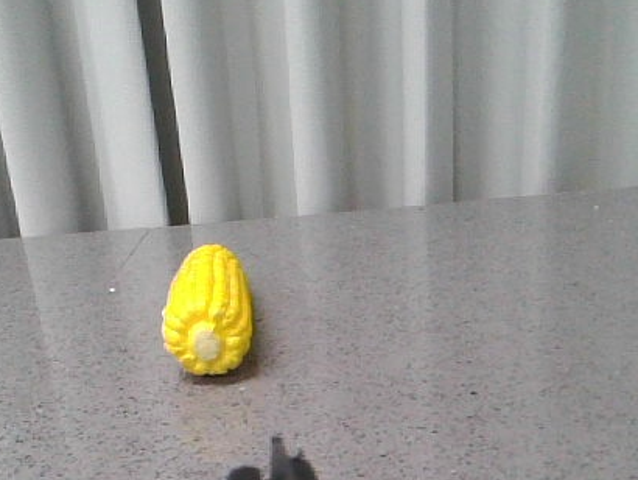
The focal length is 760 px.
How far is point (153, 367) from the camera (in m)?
0.446
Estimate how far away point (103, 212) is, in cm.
81.2
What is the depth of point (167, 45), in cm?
72.4
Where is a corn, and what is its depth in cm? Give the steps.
Pixel: (210, 309)
Edges: (162, 310), (252, 310)
Apparent size = 252 - 162 = 90 px
True size ~ 5.0 cm
Depth = focal length * true size / apparent size = 760 * 5.0 / 90 = 42.2 cm
